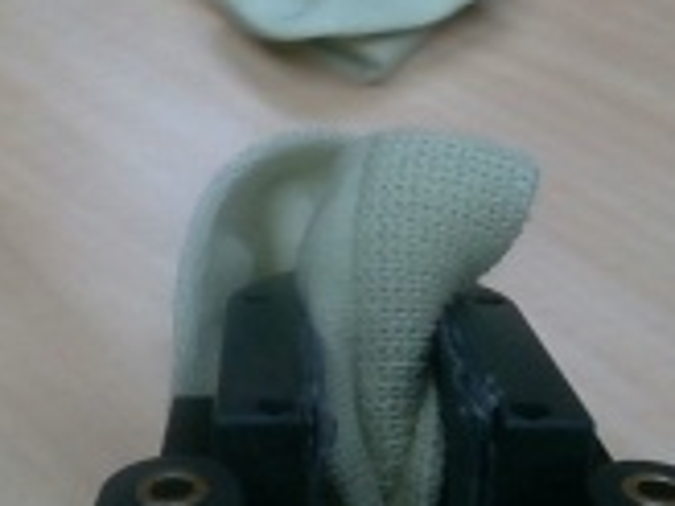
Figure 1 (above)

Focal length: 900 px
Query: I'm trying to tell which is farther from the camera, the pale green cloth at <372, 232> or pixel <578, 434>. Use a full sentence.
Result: Of the pale green cloth at <372, 232> and pixel <578, 434>, the one sitting further away is the pale green cloth at <372, 232>.
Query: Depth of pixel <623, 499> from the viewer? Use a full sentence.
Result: The estimated depth of pixel <623, 499> from the camera is 70 mm.
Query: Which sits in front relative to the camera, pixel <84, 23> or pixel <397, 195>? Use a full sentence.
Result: Of pixel <84, 23> and pixel <397, 195>, the shallower in depth is pixel <397, 195>.
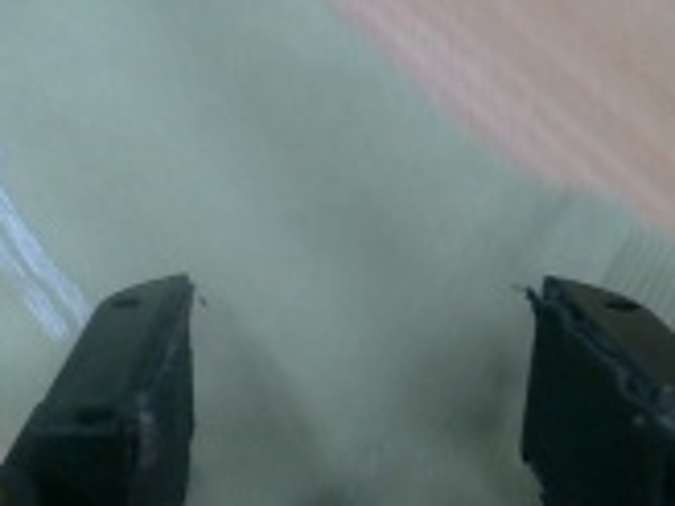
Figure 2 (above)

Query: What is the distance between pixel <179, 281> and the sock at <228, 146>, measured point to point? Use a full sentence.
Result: Pixel <179, 281> and the sock at <228, 146> sit about 27 mm from each other.
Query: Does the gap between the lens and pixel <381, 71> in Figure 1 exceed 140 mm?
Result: Yep
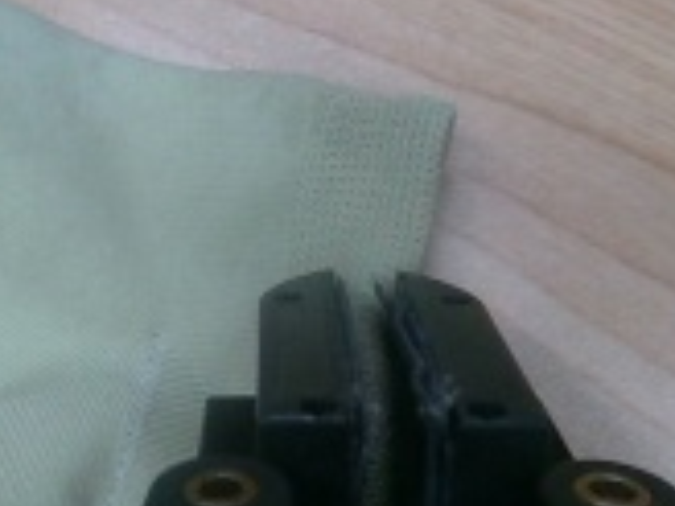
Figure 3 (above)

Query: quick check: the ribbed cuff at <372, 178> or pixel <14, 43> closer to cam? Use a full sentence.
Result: Between the ribbed cuff at <372, 178> and pixel <14, 43>, the lens is nearest to the ribbed cuff at <372, 178>.
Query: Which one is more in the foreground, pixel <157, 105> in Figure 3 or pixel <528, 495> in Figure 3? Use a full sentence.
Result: Checking pixel <157, 105> in Figure 3 against pixel <528, 495> in Figure 3, the one with less depth is pixel <528, 495> in Figure 3.
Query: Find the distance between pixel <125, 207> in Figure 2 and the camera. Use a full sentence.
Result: Seen from the camera, pixel <125, 207> in Figure 2 lies at a depth of 113 mm.
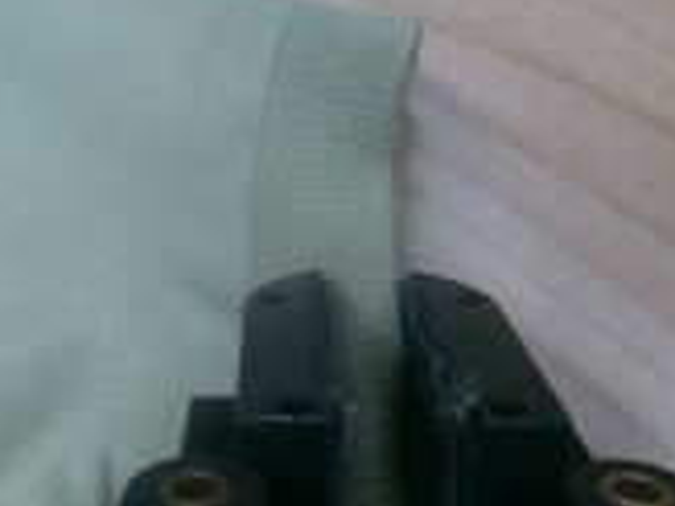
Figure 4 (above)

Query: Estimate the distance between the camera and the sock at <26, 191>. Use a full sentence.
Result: Seen from the camera, the sock at <26, 191> lies at a depth of 117 mm.
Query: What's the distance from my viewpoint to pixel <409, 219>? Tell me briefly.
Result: Pixel <409, 219> has a depth from the camera of 135 mm.
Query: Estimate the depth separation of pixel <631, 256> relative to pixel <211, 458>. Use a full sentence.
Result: How much farther pixel <631, 256> is than pixel <211, 458> from the camera: 60 mm.
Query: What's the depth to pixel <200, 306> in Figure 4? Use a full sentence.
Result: The camera is separated from pixel <200, 306> in Figure 4 by 105 mm.
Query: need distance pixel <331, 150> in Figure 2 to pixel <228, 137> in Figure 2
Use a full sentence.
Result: The real-world distance between pixel <331, 150> in Figure 2 and pixel <228, 137> in Figure 2 is approximately 14 mm.
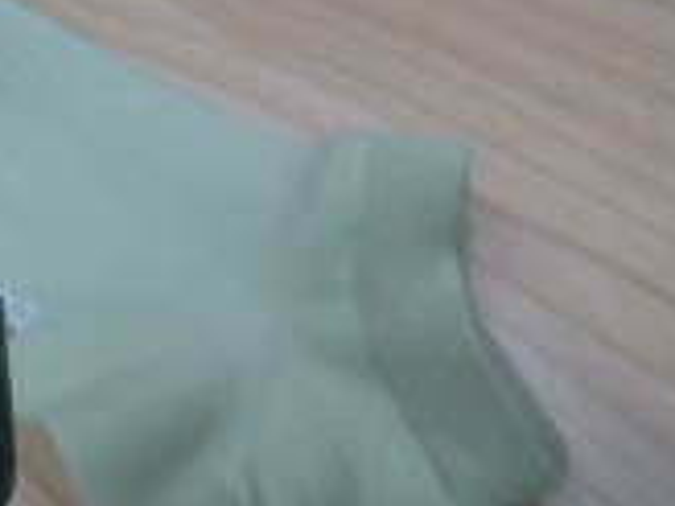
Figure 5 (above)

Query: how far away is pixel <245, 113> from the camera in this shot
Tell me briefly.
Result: Measured from the camera, pixel <245, 113> is 203 mm away.
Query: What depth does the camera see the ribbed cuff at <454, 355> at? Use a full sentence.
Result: From where the picture was taken, the ribbed cuff at <454, 355> is about 158 mm away.
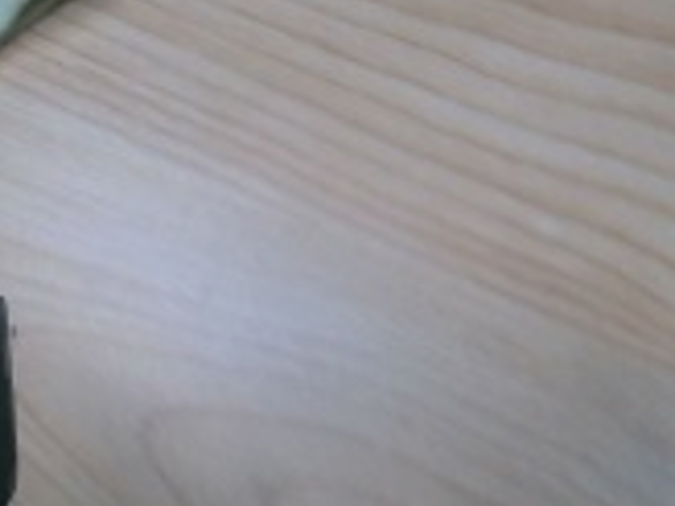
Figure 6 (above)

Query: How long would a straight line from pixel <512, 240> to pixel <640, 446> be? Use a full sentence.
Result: The segment joining pixel <512, 240> and pixel <640, 446> has a length of 39 mm.
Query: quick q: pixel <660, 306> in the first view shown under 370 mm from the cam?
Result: Yep
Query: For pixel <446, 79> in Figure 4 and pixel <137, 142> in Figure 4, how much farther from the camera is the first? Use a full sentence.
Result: Subtracting the depth of pixel <137, 142> in Figure 4 from that of pixel <446, 79> in Figure 4 gives 26 mm.
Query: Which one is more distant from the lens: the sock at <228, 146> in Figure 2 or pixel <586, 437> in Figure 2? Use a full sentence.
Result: Out of the sock at <228, 146> in Figure 2 and pixel <586, 437> in Figure 2, the one further from the camera is the sock at <228, 146> in Figure 2.
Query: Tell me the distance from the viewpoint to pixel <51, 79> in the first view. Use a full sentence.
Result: The z-distance from the camera to pixel <51, 79> in the first view is 217 mm.
